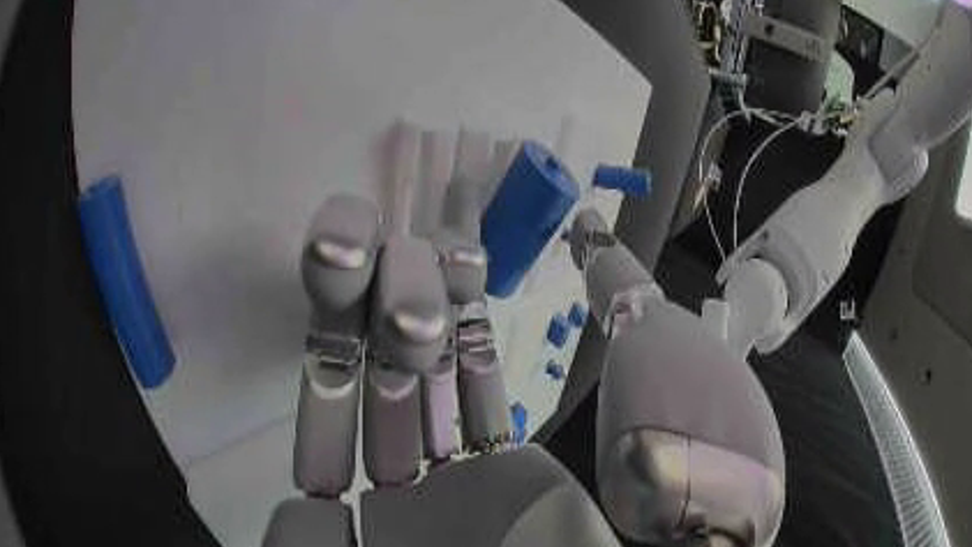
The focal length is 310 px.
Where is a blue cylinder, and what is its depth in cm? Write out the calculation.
Pixel: (536, 190)
Endpoints: (491, 203), (546, 240)
Size in pixels = √((546 - 491)² + (240 - 203)²) = 66 px
Actual size ≈ 3.1 cm
Depth = focal length · actual size / size in pixels = 310 · 3.1 / 66 = 14.6 cm
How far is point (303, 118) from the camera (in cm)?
8.7
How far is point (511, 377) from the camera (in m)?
0.280
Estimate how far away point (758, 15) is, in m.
0.796
